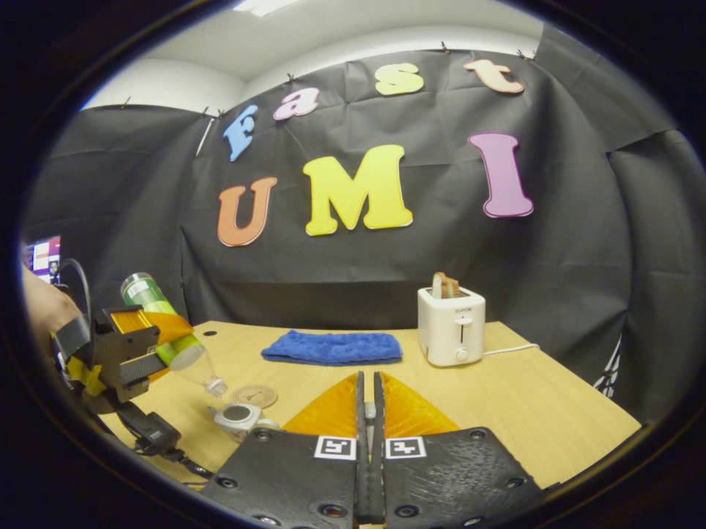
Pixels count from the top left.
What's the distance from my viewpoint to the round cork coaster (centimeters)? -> approx. 35.4 centimeters
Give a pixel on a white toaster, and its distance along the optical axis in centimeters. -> column 451, row 325, 41.4 centimeters
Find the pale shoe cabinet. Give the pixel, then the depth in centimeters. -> not in the image
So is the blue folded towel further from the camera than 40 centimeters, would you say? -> yes
